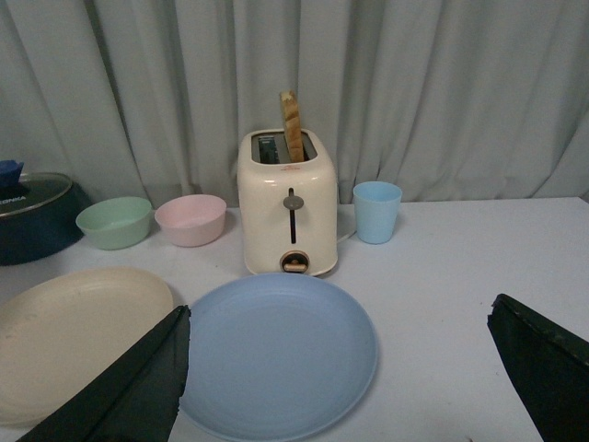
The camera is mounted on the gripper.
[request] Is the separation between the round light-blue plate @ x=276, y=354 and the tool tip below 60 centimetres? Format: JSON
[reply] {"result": true}
